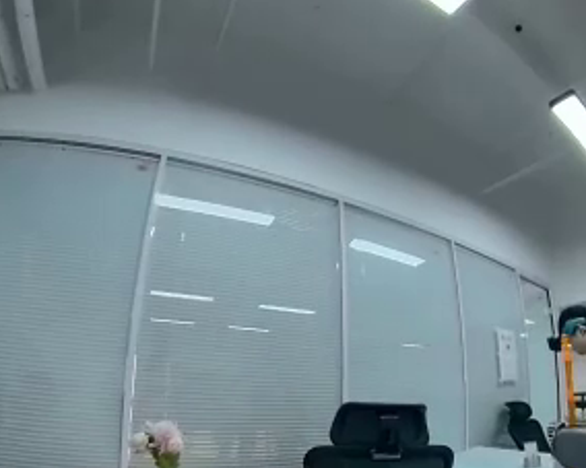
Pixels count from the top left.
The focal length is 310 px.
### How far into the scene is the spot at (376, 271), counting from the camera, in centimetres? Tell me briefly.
The estimated depth of the spot at (376, 271) from the camera is 199.7 cm.

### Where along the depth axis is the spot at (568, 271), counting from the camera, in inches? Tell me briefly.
From the viewpoint of this photo, the spot at (568, 271) is 132.7 in away.

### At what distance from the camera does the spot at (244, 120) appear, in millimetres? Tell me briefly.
The spot at (244, 120) appears at a camera distance of 2045 mm.

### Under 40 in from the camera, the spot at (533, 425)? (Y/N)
N

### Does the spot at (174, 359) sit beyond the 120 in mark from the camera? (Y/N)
N

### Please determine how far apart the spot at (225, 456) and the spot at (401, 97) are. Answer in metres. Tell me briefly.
From the spot at (225, 456) to the spot at (401, 97) it is 3.029 m.

